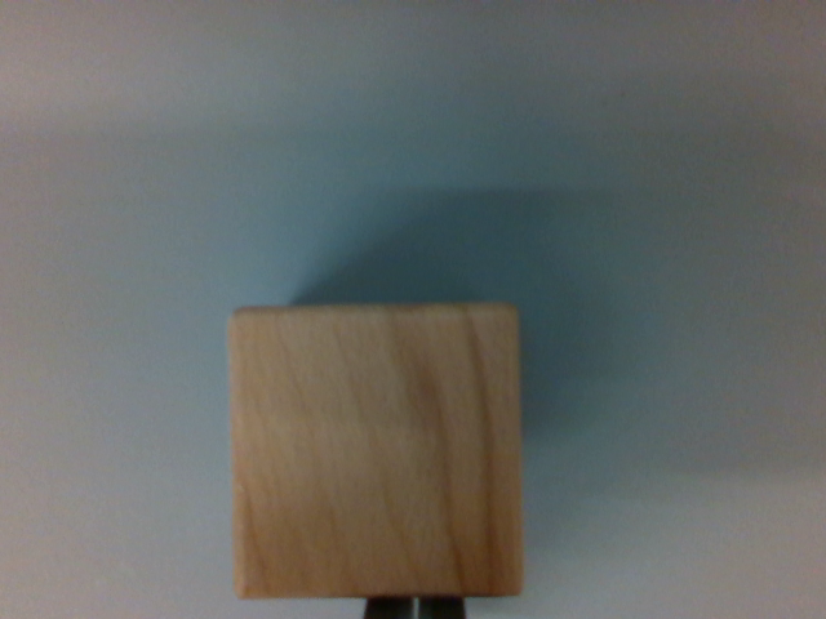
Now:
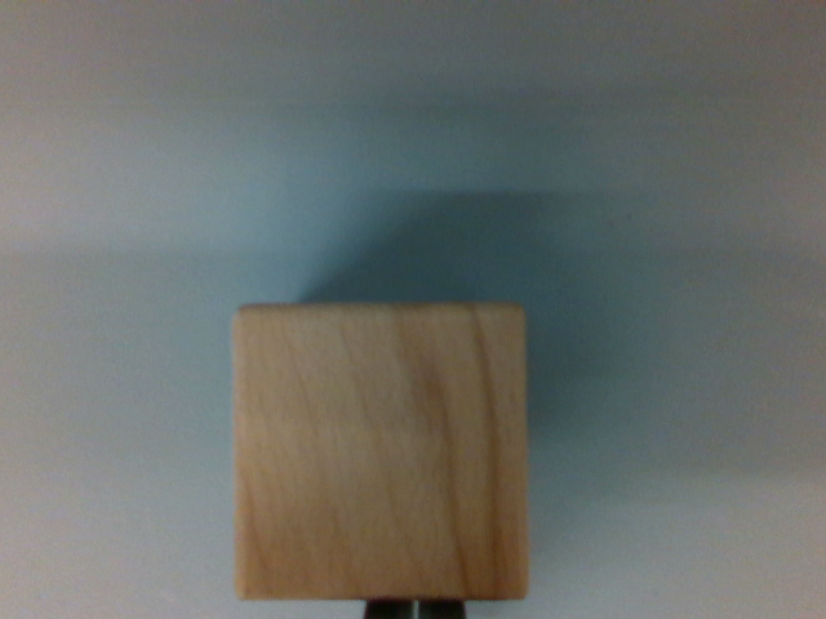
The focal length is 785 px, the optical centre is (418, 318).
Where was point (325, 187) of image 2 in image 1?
[311, 68]
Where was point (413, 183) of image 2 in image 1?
[399, 65]
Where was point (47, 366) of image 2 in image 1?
[34, 248]
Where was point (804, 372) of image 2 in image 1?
[786, 253]
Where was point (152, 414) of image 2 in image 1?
[140, 296]
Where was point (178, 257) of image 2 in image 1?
[164, 138]
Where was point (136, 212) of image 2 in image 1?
[122, 93]
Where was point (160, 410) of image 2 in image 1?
[148, 292]
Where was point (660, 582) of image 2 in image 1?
[643, 462]
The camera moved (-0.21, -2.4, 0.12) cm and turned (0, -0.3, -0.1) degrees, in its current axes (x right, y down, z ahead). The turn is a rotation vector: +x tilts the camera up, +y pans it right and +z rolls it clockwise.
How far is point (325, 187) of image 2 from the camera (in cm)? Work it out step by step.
Same point in image 1: (311, 68)
Lens distortion: small
Without the rotation = (311, 68) rotated by (0, 0.3, 0.1) degrees = (316, 68)
Parallax in y = 68 - 187 = -119 px
Pixels from centre = 68 - 318 = -250 px
Depth = (focal length * move down - pixels from centre * move ahead) / parallax = (785 * (-2.4) - (-250) * 0.12) / (-119) = (-1884 - (-30)) / (-119) = -1854 / (-119) = 15.6 cm
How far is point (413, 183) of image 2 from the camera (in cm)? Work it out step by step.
Same point in image 1: (399, 65)
Lens distortion: small
Without the rotation = (399, 65) rotated by (0, 0.3, 0.1) degrees = (404, 65)
Parallax in y = 65 - 183 = -118 px
Pixels from centre = 65 - 318 = -253 px
Depth = (focal length * move down - pixels from centre * move ahead) / parallax = (785 * (-2.4) - (-253) * 0.12) / (-118) = (-1884 - (-30.36)) / (-118) = -1853.64 / (-118) = 15.7 cm
